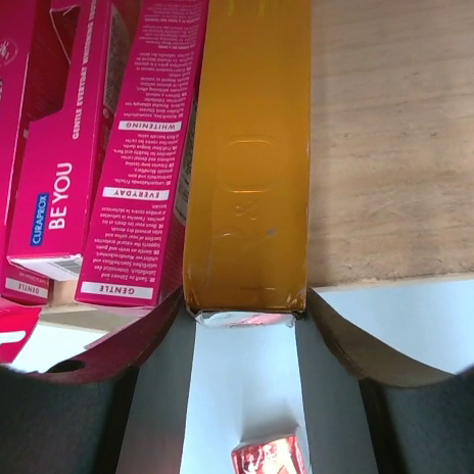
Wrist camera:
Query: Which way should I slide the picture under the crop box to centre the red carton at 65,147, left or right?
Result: right
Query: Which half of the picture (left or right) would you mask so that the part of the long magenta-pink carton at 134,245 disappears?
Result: left
